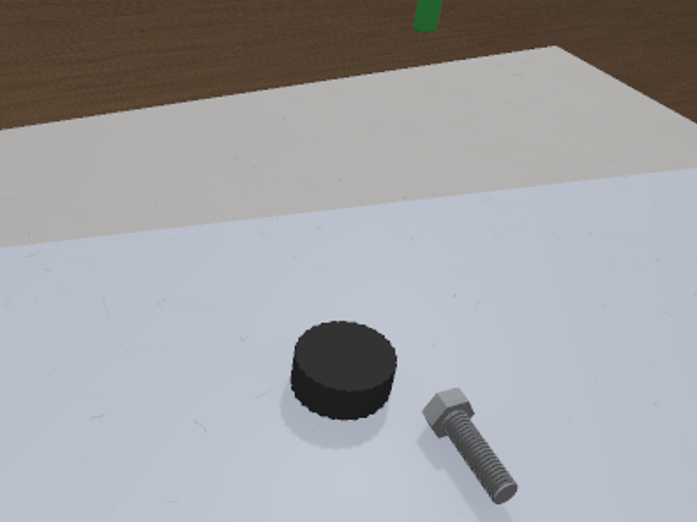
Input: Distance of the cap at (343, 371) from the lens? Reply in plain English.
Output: From the viewpoint of this photo, the cap at (343, 371) is 0.239 metres away.
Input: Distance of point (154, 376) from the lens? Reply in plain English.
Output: From the viewpoint of this photo, point (154, 376) is 0.245 metres away.
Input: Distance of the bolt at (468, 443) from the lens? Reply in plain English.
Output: From the viewpoint of this photo, the bolt at (468, 443) is 0.226 metres away.
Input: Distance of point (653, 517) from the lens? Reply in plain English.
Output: From the viewpoint of this photo, point (653, 517) is 0.224 metres away.
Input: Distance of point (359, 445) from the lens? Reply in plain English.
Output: From the viewpoint of this photo, point (359, 445) is 0.233 metres away.
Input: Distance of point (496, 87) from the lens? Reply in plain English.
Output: From the viewpoint of this photo, point (496, 87) is 0.449 metres away.
